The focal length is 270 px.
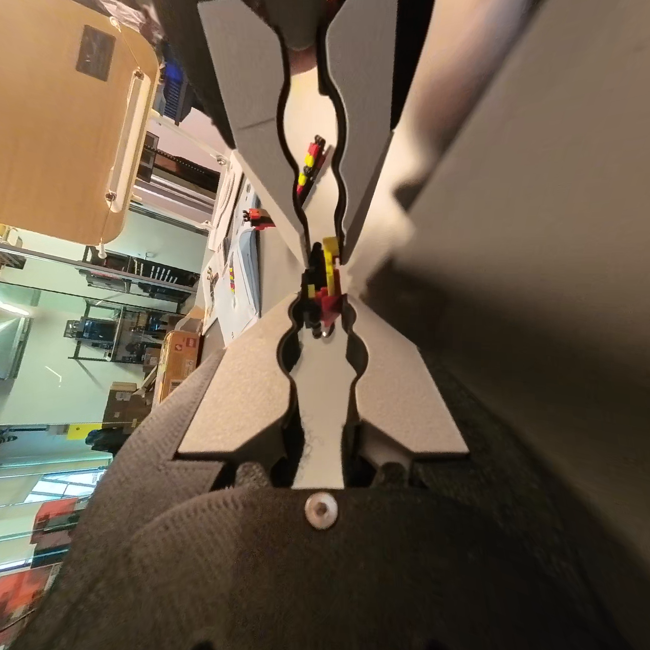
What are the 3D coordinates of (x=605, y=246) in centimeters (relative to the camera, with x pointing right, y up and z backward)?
(7.7, 2.2, -7.5)

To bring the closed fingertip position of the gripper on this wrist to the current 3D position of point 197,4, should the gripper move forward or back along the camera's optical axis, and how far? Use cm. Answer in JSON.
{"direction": "back", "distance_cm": 6.4}

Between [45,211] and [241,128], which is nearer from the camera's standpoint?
[241,128]

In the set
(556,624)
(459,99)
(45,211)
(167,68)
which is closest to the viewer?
(556,624)

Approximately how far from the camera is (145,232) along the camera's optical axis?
154.31 inches

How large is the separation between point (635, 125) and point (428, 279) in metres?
0.07

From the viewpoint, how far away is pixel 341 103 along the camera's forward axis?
107 mm

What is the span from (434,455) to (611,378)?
2.00 inches

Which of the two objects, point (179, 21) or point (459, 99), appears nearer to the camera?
point (179, 21)

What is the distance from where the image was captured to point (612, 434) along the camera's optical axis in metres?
0.07

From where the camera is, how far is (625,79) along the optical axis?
0.08m

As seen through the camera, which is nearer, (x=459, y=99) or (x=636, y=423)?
(x=636, y=423)

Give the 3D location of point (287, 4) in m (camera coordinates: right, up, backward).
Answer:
(-0.014, 0.122, -0.104)

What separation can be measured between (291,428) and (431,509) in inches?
1.38

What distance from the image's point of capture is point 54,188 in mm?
404

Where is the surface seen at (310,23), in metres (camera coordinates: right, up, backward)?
(-0.006, 0.123, -0.111)

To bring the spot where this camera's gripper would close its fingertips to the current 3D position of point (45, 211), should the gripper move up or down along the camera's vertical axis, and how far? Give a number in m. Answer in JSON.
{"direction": "up", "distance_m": 0.153}

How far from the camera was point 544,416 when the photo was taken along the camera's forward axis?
3.11 inches

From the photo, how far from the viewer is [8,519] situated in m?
4.26

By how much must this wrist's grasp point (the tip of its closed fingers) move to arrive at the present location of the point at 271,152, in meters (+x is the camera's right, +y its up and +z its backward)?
(-0.023, 0.056, 0.039)

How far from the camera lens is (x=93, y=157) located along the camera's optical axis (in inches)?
16.35

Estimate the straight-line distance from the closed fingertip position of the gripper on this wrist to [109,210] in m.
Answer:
0.46

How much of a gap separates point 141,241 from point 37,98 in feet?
14.50

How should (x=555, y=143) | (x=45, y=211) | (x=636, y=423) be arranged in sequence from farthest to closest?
(x=45, y=211) > (x=555, y=143) > (x=636, y=423)

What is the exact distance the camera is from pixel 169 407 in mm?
74

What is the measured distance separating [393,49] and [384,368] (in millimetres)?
115
